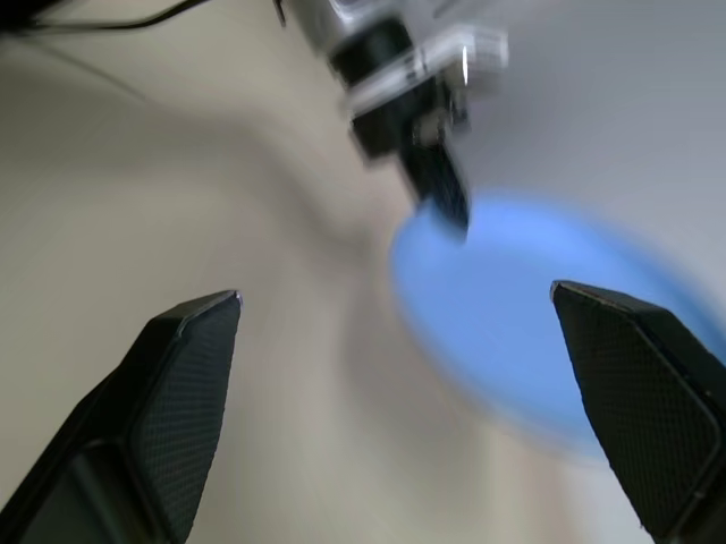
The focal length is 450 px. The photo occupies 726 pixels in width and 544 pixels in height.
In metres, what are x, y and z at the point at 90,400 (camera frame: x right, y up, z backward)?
(-0.037, -0.018, -0.061)

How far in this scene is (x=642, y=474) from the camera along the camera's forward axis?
0.072 meters

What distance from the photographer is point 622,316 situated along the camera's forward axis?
76 mm

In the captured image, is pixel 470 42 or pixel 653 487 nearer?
pixel 653 487

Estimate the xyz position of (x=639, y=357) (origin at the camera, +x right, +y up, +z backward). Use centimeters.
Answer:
(4.5, -1.4, -7.2)

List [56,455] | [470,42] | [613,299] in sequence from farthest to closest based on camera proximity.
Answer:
[470,42] > [613,299] > [56,455]

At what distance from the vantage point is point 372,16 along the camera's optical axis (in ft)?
0.848

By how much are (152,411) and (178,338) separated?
0.044 ft

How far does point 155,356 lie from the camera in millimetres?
67

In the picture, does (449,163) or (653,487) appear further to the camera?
(449,163)

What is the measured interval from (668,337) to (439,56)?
228 mm

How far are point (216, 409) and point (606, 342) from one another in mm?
74

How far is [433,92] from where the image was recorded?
0.867ft

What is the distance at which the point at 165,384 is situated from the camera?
65 mm

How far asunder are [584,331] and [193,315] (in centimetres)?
7.5

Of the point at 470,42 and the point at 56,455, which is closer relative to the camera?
the point at 56,455

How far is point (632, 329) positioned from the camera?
0.241 ft

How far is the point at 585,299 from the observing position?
0.089 meters

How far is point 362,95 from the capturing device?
0.888 feet

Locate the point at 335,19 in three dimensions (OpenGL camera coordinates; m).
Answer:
(-0.012, 0.147, -0.259)

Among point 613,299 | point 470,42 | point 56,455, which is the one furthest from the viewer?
point 470,42

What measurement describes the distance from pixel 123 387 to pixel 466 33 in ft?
0.857
